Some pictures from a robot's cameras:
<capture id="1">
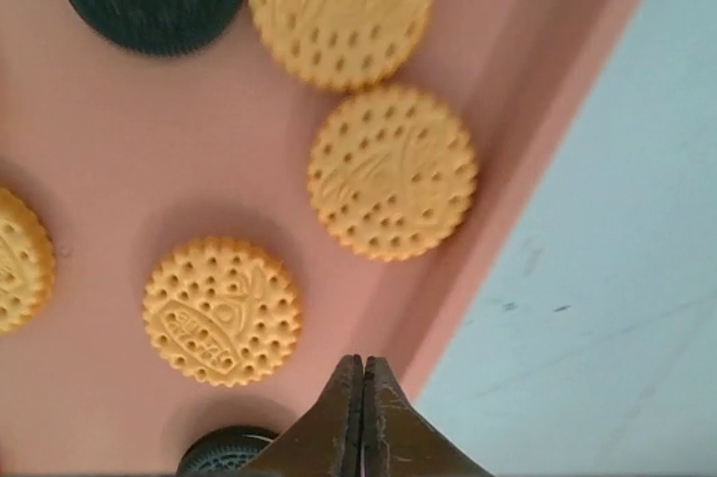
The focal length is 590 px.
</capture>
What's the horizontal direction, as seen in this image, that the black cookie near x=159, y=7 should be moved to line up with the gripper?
right
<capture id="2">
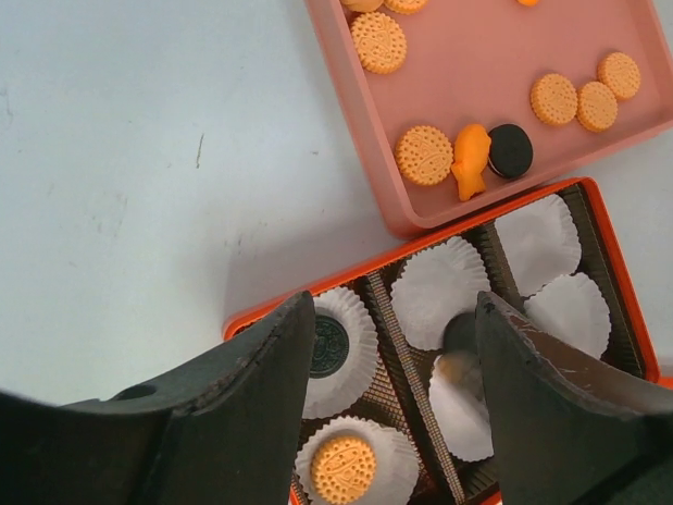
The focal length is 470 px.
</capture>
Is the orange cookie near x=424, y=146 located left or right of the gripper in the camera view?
right
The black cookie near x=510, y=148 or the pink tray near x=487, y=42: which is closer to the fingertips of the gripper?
black cookie
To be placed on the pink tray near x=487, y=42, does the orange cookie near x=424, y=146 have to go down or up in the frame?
up
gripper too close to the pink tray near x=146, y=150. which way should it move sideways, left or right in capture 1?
right
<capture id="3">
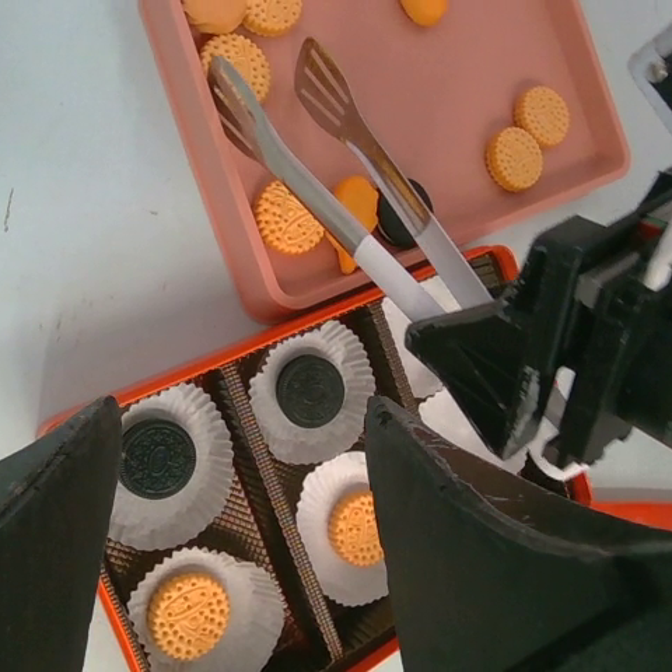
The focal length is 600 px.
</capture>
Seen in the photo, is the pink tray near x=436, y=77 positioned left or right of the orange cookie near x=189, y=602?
right
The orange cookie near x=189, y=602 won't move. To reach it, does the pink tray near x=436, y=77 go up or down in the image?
down
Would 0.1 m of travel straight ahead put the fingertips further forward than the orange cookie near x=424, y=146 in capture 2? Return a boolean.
false
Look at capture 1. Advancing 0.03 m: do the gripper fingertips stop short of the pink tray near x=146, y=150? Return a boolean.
true
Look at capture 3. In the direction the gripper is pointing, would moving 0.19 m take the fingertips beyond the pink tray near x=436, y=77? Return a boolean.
false
